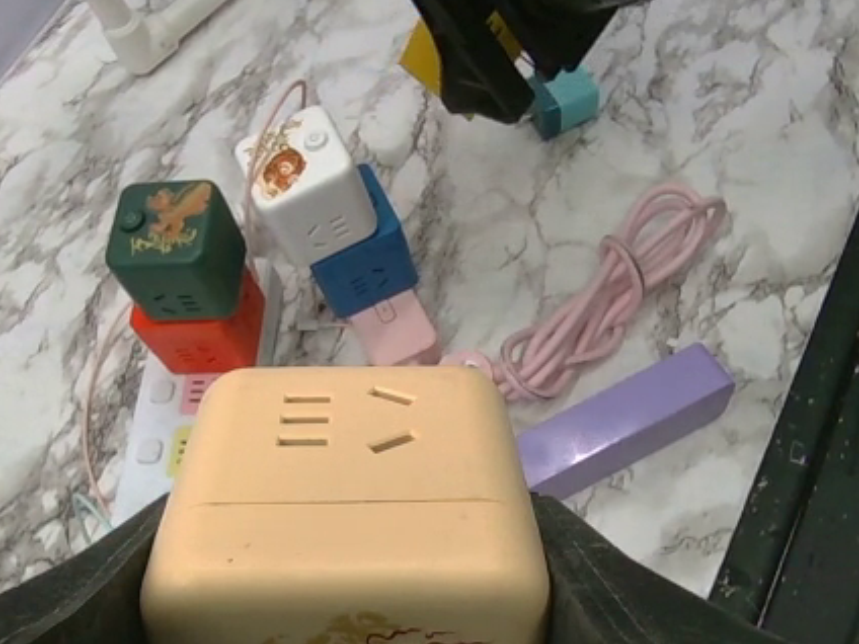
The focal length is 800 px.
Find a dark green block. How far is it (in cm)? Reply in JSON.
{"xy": [175, 254], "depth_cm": 40.6}
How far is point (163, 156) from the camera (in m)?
0.641
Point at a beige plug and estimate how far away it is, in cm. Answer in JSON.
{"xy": [345, 596], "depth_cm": 10.2}
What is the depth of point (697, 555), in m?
0.441
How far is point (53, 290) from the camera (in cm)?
60.5
